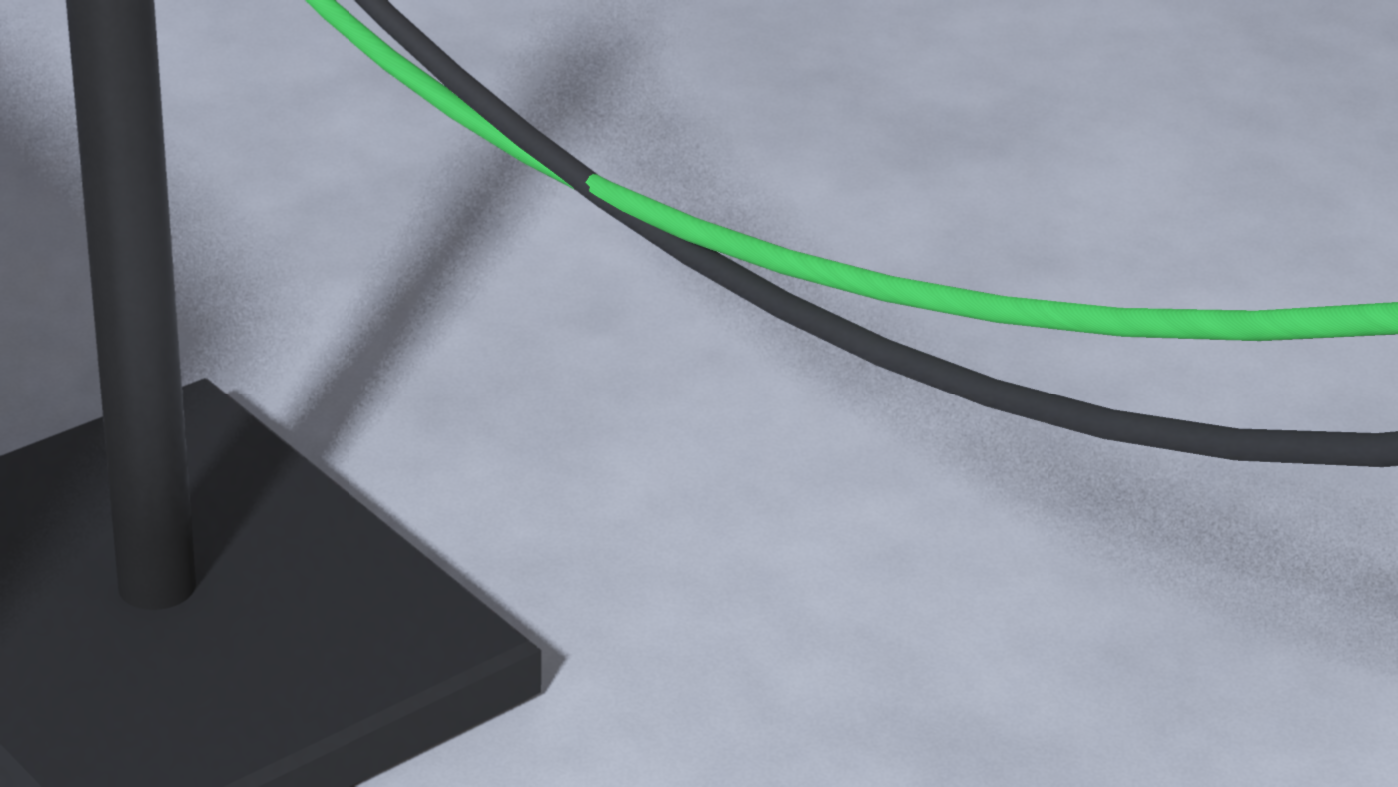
Measured from the camera, pixel (82, 413) is six hundred seventy-nine millimetres away.
Along the camera's viewing axis, pixel (315, 491) is six hundred thirty-one millimetres out.
distance from pixel (315, 491) to pixel (492, 113) is roughly two hundred nine millimetres
